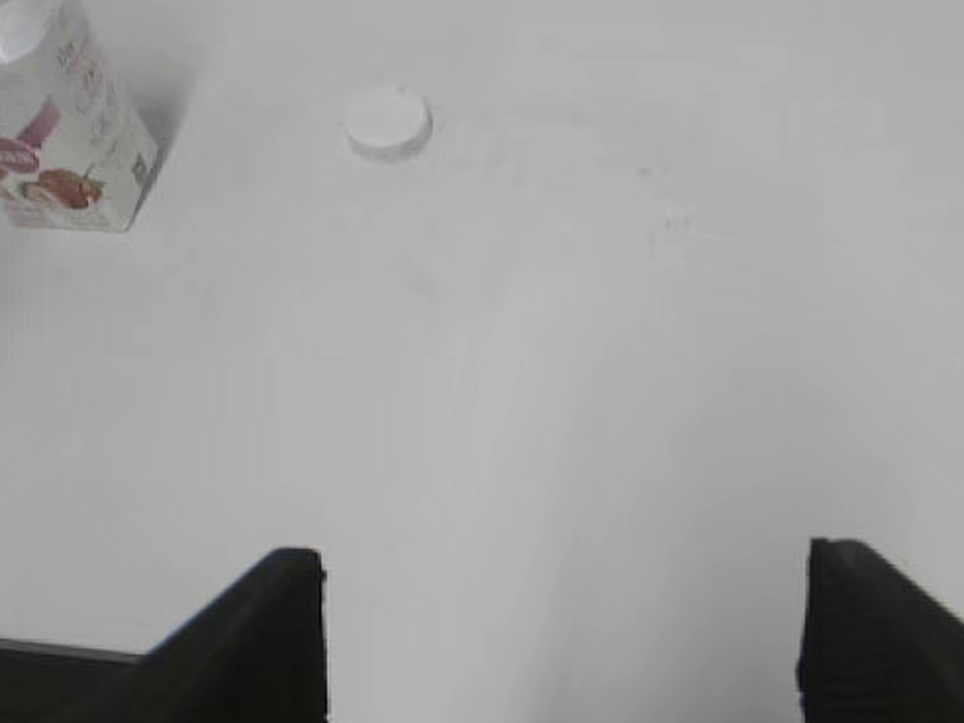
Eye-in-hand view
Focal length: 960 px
- gap between jaw tips and the cap @ (386, 116) in mm? Roughly is fine. Tell me briefly.
- The distance separating the cap @ (386, 116) from the fingertips is 385mm.
- Give the distance from the end effector fingertips to the bottle. Give it in mm. Roughly is fine. Tell me briefly.
- Distance from the claw tips to the bottle is estimated at 360mm.
